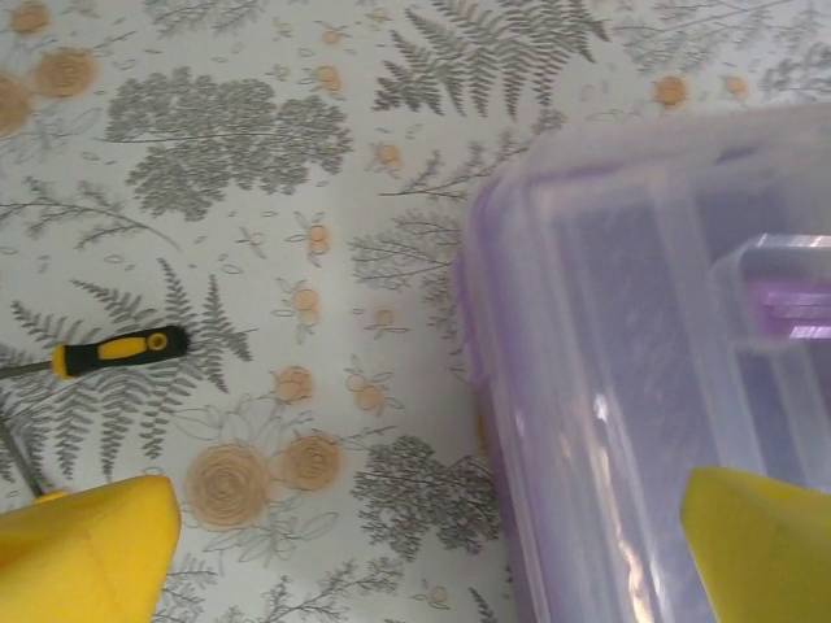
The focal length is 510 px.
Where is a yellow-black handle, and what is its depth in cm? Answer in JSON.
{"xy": [165, 343], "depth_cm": 24.0}
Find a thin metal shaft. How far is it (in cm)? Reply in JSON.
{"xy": [7, 373], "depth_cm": 24.3}
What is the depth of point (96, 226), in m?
0.261
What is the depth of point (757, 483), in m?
0.082
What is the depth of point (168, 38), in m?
0.284
